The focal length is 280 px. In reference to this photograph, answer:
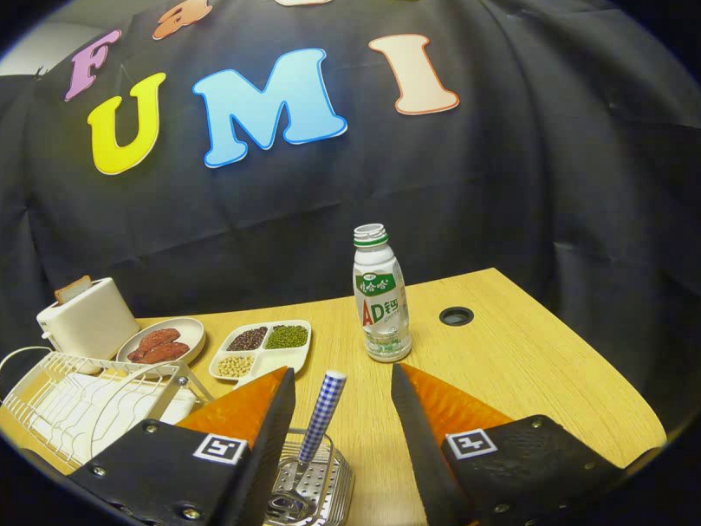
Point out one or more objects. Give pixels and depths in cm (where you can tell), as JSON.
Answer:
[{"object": "white plate", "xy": [176, 411], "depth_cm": 25.5}, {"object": "white wire dish rack", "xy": [76, 399]}, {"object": "white toaster", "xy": [86, 316]}, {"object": "perforated metal basket", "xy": [311, 490]}, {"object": "blue-and-white checked handle", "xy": [321, 416], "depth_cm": 14.5}, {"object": "wooden table", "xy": [527, 368], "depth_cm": 26.9}]

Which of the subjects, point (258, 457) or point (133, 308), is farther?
point (133, 308)

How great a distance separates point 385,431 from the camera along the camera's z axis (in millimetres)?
237

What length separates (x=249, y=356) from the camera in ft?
1.270

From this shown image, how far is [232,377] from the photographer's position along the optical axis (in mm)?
340

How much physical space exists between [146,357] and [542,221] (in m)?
0.943

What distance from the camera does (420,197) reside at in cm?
61.9

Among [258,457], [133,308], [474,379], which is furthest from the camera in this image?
[133,308]

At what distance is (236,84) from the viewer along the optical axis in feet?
1.654

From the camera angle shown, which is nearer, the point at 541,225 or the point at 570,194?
the point at 570,194

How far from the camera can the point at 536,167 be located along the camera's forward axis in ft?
1.844

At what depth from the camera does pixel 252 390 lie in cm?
11.4

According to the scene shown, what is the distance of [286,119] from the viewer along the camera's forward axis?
54.9cm

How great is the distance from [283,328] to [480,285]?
1.248 feet

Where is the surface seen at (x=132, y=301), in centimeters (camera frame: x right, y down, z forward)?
(-63.3, 13.1, 64.0)

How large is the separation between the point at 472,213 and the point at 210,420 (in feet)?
2.231

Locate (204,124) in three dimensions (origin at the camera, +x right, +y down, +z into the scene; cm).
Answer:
(-34.2, -37.6, 53.0)

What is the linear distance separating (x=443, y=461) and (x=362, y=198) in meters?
0.604
